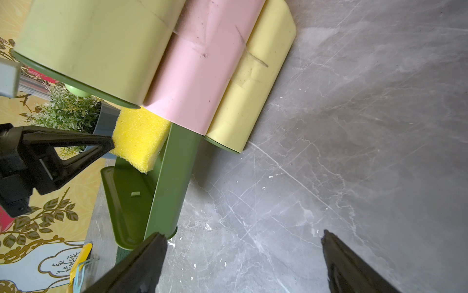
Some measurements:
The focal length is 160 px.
Shift needed to aim at the sponge located at (142, 129), excluding any forward motion?
A) 5.2 in to the left, 0.4 in up B) 5.2 in to the right, 0.4 in up
A
Forward distance along the gripper's axis, fingertips to the sponge located at (142, 129)?
A) 5.7 in B) 12.2 in
A
